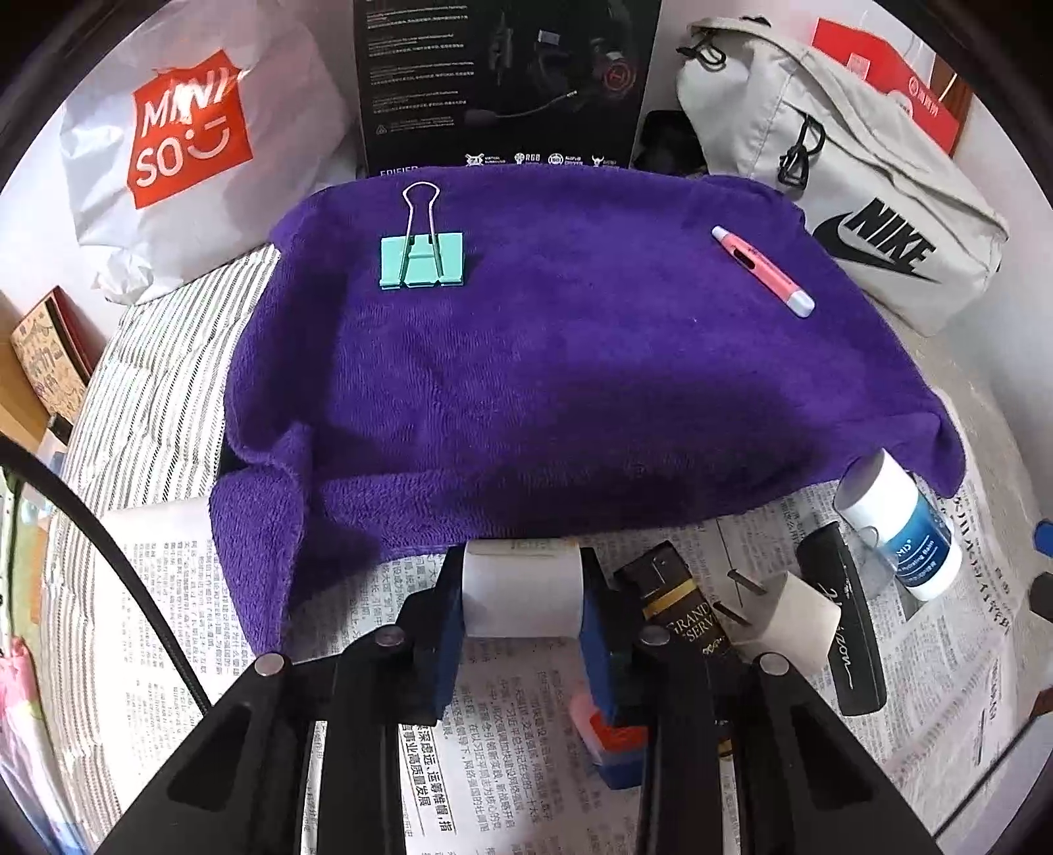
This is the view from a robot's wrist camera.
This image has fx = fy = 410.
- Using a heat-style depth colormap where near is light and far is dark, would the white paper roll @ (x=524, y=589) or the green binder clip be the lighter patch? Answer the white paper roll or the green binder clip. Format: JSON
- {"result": "the white paper roll"}
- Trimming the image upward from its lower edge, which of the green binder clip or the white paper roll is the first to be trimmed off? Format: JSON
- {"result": "the white paper roll"}
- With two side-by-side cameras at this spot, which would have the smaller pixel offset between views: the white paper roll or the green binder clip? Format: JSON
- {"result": "the green binder clip"}
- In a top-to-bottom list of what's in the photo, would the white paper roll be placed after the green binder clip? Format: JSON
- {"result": "yes"}
